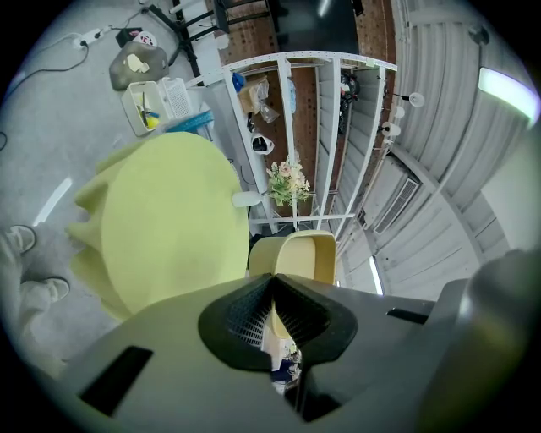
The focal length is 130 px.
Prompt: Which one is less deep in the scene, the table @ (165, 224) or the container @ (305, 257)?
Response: Pretty sure it's the container.

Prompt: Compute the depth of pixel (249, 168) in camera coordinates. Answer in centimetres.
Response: Pixel (249, 168) sits about 216.2 cm away.

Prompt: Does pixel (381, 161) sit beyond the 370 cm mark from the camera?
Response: Nope.

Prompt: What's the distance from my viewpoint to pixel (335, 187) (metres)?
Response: 2.411 m.

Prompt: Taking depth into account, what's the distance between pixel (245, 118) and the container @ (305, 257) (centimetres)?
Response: Roughly 142.5 cm.

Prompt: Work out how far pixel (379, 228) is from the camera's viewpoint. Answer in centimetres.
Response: Approximately 213.2 cm.

